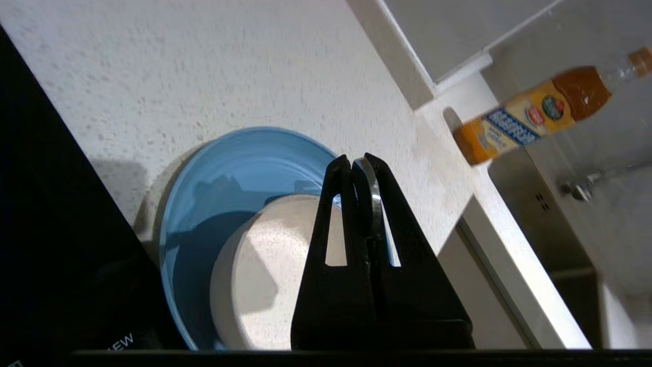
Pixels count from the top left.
Find which of the point at column 233, row 125 and the point at column 103, row 89 lies farther from the camera.
The point at column 233, row 125.

Would you say the point at column 429, row 166 or the light-blue plate at column 244, row 163 is farther from the camera?
The point at column 429, row 166.

Which one is closer up, the point at column 126, row 22 or the point at column 89, row 147?
The point at column 89, row 147.

